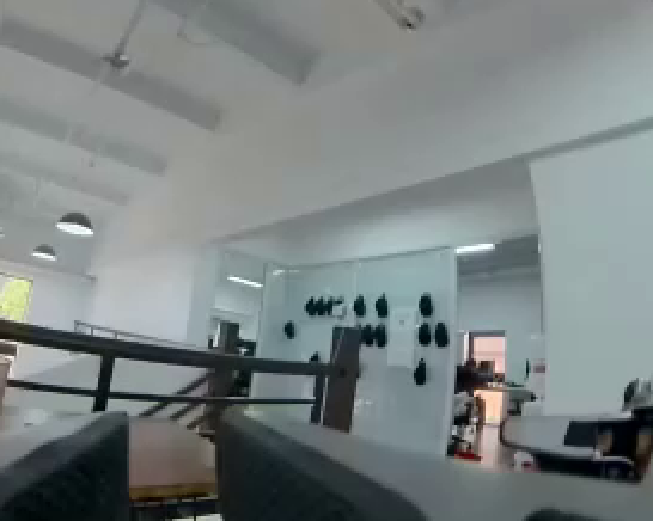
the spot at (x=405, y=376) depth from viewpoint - 4.32 m
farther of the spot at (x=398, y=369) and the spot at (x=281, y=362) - The spot at (x=398, y=369)
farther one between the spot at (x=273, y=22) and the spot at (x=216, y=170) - The spot at (x=216, y=170)
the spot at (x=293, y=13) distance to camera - 2.68 m
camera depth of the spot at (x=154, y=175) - 5.13 m
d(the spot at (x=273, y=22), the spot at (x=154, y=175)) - 3.37 m
